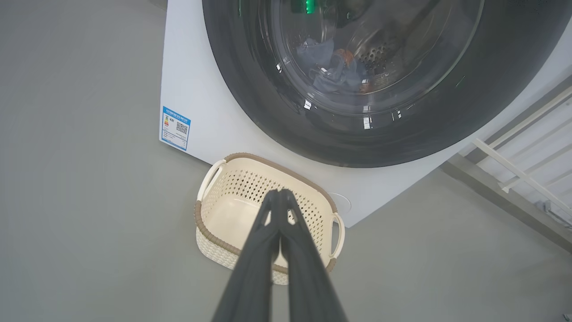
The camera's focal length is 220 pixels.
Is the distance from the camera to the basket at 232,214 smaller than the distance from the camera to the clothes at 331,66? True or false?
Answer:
False.
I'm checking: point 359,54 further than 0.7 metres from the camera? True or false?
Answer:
False.
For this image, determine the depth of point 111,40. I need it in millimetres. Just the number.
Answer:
682
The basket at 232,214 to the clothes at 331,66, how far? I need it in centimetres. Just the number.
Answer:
39.4
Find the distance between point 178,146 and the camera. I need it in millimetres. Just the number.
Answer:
529
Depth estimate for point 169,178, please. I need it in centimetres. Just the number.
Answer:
49.9
